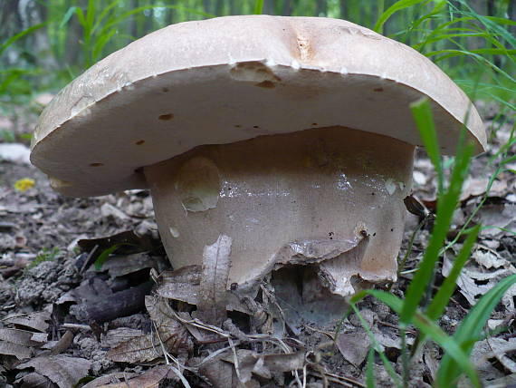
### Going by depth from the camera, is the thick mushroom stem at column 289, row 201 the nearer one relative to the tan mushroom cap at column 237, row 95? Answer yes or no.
no

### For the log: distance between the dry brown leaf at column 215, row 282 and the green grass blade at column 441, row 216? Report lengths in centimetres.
10.6

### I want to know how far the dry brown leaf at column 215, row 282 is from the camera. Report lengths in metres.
0.277

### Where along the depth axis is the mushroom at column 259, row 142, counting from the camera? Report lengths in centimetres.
29.5

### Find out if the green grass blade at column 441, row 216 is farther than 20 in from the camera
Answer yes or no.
no

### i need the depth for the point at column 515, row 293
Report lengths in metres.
0.314

